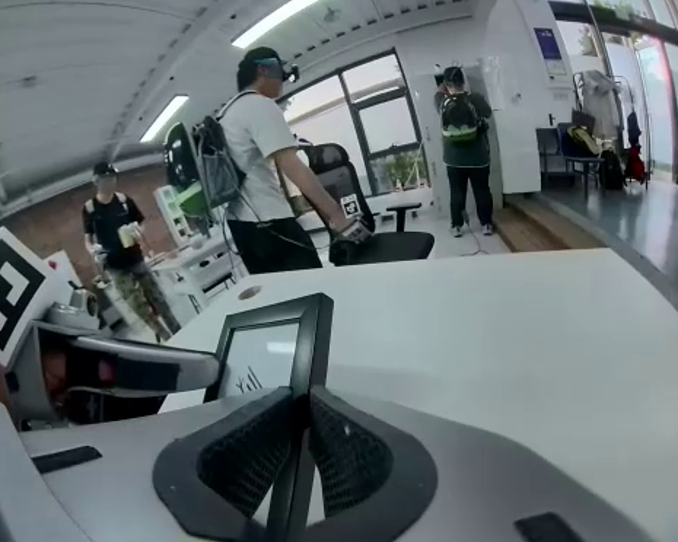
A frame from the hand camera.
Work out how far the spot at pixel (x=480, y=133) is from the camera's viewpoint.
A) 14.5 metres
B) 1.8 metres
C) 3.6 metres
D) 7.2 metres
-> B)
How far back from the spot at pixel (x=406, y=115) is the spot at pixel (x=168, y=193) along the optical axis?
A) 0.5 metres
B) 0.9 metres
-> A)
Let me know the depth of the spot at pixel (x=446, y=229).
A) 5.3 metres
B) 2.6 metres
-> B)
Find the real distance, not the image one, between the spot at pixel (x=166, y=198) and the spot at pixel (x=375, y=152).
A) 8.0 metres
B) 4.2 metres
-> B)
Can you tell how far the spot at pixel (x=166, y=198) is from the camera?
A) 3.6 metres
B) 2.5 metres
-> A)
Tell me how far into the scene the spot at pixel (x=375, y=152) sits, measured from the camera.
A) 3.5 metres
B) 11.0 metres
C) 6.2 metres
D) 19.5 metres
-> A)
what is distance of the spot at pixel (x=365, y=150) to the camera
A) 5.2 metres
B) 2.4 metres
C) 3.6 metres
D) 7.5 metres
-> C)
